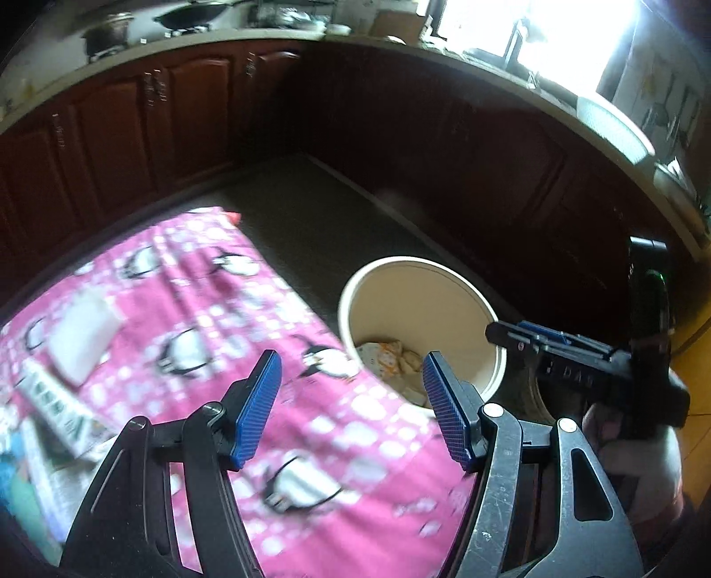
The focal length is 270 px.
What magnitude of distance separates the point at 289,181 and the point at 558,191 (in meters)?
1.231

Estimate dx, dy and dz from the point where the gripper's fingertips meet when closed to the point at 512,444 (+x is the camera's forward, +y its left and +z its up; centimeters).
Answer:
(-7.5, -4.3, -0.6)

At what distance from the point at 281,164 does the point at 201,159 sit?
1.620 feet

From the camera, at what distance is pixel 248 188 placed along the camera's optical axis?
1.250m

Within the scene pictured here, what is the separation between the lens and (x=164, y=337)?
20.7 cm

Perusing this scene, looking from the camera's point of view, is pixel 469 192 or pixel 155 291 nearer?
pixel 155 291

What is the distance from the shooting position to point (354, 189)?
1.358 meters

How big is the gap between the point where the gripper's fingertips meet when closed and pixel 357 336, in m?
0.431

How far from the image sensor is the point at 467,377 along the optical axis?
0.440m

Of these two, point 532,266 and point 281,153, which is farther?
point 281,153

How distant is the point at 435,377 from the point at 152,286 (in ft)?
0.922

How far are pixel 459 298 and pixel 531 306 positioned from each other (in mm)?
678

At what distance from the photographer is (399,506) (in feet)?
0.434

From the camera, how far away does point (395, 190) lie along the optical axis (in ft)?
3.821

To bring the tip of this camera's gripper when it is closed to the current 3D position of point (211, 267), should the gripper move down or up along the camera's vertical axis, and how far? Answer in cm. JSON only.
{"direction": "up", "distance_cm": 6.0}

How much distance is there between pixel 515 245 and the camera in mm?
861

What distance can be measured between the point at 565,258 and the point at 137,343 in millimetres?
1087

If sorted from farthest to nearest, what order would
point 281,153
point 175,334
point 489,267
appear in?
point 281,153
point 489,267
point 175,334

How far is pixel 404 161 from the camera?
105.2 centimetres

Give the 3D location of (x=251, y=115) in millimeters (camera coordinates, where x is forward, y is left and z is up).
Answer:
(1042, 471, 828)

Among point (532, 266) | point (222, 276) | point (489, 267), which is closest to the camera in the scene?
point (222, 276)

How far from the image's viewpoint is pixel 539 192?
2.302 feet

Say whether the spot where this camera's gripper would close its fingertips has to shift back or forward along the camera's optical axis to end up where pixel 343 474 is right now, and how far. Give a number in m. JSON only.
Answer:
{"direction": "forward", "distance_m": 0.026}

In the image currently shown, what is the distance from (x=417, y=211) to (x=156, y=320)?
3.635ft

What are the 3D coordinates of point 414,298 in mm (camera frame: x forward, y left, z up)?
(512, -120, -14)

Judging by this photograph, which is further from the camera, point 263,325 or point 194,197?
point 194,197

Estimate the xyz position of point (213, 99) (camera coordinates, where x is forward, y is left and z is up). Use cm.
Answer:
(84.4, 58.4, 81.4)
